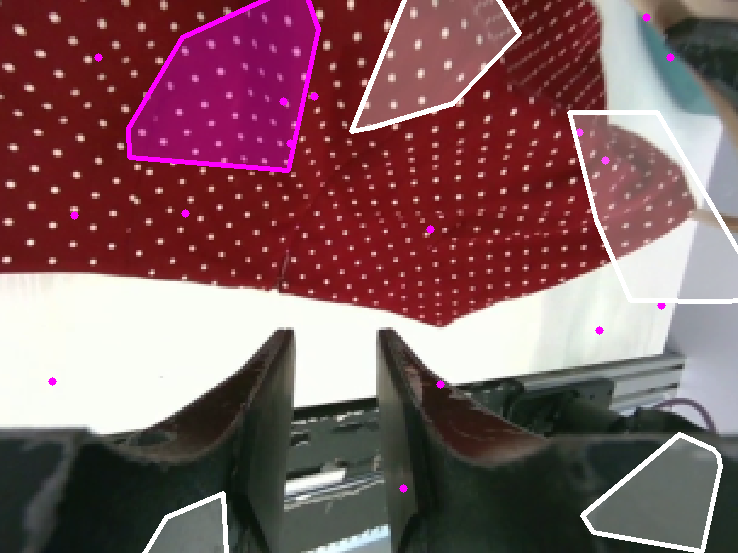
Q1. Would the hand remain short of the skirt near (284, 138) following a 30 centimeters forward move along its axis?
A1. no

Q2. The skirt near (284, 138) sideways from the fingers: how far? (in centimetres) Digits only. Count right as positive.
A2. -2.8

